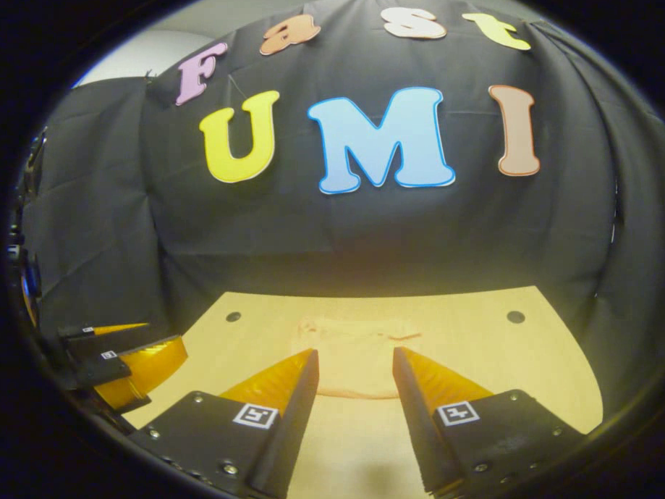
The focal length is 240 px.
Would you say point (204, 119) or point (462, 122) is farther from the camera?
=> point (204, 119)
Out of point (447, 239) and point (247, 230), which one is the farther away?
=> point (247, 230)
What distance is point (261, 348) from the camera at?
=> 21.2 inches
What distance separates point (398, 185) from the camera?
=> 22.2 inches
